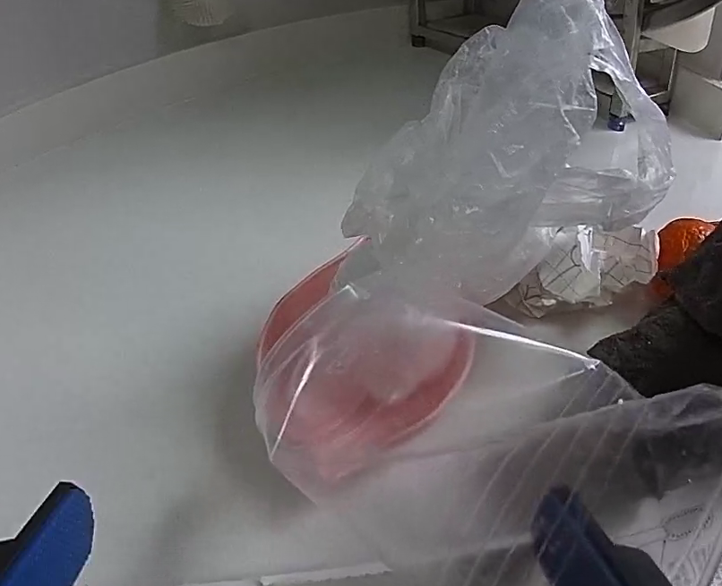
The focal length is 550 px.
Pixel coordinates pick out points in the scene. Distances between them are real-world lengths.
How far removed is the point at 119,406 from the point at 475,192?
133 mm

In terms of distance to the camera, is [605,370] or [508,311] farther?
[508,311]

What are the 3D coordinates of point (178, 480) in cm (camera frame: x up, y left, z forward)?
(-5.6, 5.4, 15.1)

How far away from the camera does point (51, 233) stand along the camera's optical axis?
0.26 m

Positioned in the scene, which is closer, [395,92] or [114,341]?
[114,341]

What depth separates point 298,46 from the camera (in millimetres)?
408

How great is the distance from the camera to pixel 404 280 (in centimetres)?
15.1

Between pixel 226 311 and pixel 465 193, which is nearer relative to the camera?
pixel 465 193

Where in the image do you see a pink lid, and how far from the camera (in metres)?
[359,380], 0.153 metres

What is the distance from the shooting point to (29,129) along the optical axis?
12.61 inches

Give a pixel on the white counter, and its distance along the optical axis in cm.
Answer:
(46, 309), 21.1 cm

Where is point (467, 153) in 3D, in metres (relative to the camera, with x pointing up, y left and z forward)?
(0.034, -0.026, 0.130)

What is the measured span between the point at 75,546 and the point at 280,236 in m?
0.17

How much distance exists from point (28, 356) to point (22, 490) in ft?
0.21

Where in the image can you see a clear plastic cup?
(601, 523)

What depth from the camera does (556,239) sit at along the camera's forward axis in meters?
0.16

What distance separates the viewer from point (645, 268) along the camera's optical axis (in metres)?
0.18

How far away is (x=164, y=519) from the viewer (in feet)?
0.46

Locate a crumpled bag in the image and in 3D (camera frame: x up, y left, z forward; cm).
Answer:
(502,157), at (3.3, -3.5, 12.9)

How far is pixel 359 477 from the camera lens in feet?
0.45

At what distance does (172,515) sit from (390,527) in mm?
64
